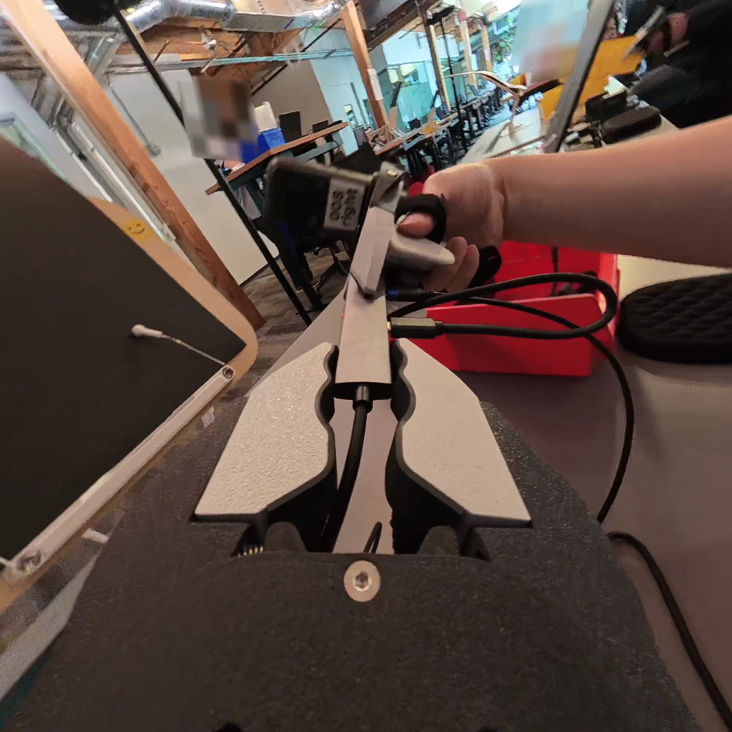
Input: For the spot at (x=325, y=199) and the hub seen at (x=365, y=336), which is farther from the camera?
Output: the spot at (x=325, y=199)
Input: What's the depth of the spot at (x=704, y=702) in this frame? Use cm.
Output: 14.7 centimeters
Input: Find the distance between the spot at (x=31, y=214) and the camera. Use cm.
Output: 28.0 centimeters
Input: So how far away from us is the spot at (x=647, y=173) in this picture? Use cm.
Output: 20.9 centimeters
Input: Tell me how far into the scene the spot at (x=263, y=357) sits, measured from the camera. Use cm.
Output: 252.9 centimeters
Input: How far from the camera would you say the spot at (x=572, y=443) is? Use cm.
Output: 26.8 centimeters
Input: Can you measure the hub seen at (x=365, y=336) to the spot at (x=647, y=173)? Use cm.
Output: 23.8 centimeters
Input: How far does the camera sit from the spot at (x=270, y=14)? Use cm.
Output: 377.4 centimeters
